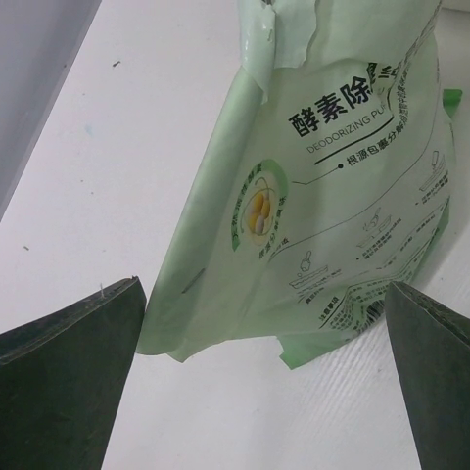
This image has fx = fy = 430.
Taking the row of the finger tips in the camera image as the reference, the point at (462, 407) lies below it.
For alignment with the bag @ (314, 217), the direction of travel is right.
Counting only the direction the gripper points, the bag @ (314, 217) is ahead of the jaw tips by 77 mm.
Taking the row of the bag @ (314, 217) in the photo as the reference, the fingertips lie below it.
